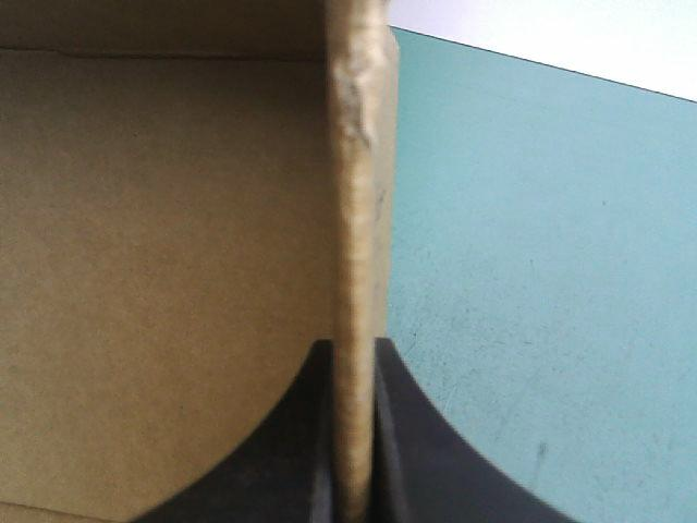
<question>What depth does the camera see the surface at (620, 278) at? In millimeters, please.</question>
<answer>The camera is 444mm from the surface at (620, 278).</answer>
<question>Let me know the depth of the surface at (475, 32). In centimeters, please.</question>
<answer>The surface at (475, 32) sits about 55.1cm away.</answer>
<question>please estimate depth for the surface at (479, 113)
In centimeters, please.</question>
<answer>I'd estimate 51.9cm.</answer>
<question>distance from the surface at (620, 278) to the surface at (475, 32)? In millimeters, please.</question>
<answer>Just about 281mm.</answer>
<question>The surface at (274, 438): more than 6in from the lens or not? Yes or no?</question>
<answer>no</answer>
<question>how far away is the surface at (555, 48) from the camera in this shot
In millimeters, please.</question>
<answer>Maybe 536mm.</answer>
